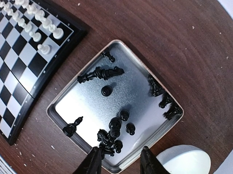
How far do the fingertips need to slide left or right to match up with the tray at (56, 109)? left 10.7 cm
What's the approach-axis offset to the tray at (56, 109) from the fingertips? 9.4 cm
